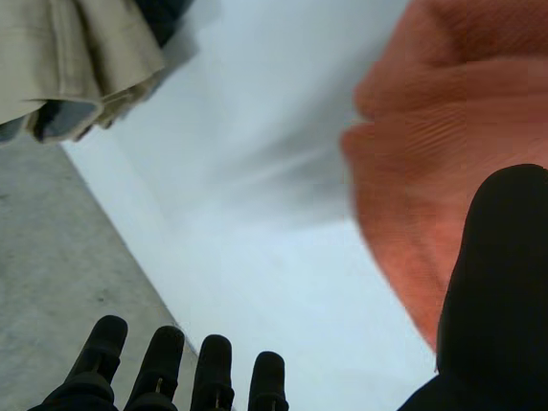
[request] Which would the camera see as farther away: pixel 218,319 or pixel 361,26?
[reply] pixel 218,319
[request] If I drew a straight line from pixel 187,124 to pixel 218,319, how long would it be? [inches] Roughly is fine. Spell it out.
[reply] twelve inches
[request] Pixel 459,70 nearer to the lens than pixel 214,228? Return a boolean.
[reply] true
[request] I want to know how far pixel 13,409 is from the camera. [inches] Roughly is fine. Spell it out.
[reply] twenty inches
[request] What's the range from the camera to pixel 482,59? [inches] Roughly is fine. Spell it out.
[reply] seven inches
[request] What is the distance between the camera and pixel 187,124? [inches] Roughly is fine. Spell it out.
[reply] fourteen inches
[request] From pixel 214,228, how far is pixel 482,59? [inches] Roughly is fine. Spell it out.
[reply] twelve inches
